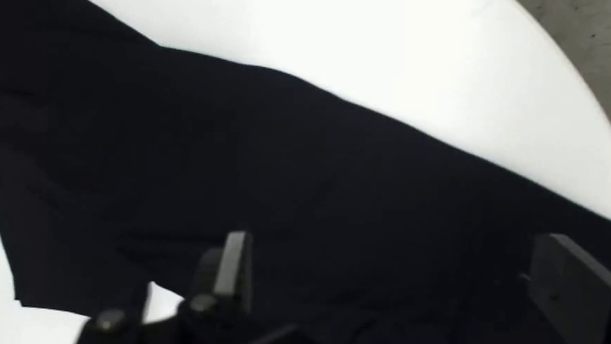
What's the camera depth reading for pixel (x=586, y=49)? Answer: about 105.1 cm
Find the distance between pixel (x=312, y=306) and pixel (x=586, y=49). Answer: about 87.7 cm
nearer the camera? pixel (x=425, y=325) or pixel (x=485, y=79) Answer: pixel (x=485, y=79)
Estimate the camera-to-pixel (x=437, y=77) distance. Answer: about 40.0 cm
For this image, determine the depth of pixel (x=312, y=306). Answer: about 48.6 cm
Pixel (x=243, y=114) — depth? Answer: about 44.7 cm
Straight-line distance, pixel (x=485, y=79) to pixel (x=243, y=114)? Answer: about 19.8 cm
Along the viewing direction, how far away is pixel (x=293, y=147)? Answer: about 44.5 cm
